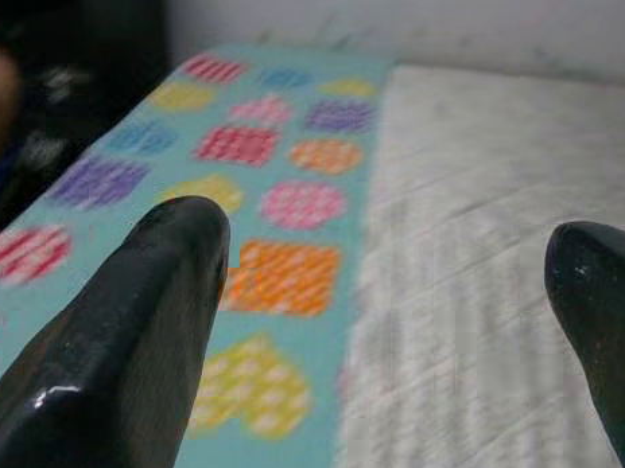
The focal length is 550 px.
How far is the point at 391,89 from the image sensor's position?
1.210 metres

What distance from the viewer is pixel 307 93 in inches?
45.40

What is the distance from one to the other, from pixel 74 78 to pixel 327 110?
545 millimetres

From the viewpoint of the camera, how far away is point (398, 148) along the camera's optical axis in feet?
3.184

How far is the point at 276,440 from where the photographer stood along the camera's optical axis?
49.3 cm

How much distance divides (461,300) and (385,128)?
48.1 centimetres

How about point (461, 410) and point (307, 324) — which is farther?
point (307, 324)

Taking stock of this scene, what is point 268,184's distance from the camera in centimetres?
85.5

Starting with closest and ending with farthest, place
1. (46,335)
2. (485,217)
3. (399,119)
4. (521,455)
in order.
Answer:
(46,335), (521,455), (485,217), (399,119)

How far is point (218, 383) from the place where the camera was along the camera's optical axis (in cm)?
54.4

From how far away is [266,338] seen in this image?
0.596 m

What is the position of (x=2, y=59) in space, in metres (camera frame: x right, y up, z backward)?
(-0.520, 0.293, -0.940)

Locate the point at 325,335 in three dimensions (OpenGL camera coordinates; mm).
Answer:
(15, -110, -601)

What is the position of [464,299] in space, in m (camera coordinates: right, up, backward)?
(0.183, -0.079, -0.653)

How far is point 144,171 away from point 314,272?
0.355 m

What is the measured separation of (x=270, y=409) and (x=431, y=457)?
0.152 metres

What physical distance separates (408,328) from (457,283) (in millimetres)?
107

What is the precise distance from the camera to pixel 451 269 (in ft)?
2.292

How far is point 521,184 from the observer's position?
0.877 metres

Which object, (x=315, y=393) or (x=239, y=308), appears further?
(x=239, y=308)

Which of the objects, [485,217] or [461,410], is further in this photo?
[485,217]

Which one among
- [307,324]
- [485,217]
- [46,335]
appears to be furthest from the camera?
[485,217]

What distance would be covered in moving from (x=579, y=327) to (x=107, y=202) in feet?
2.578
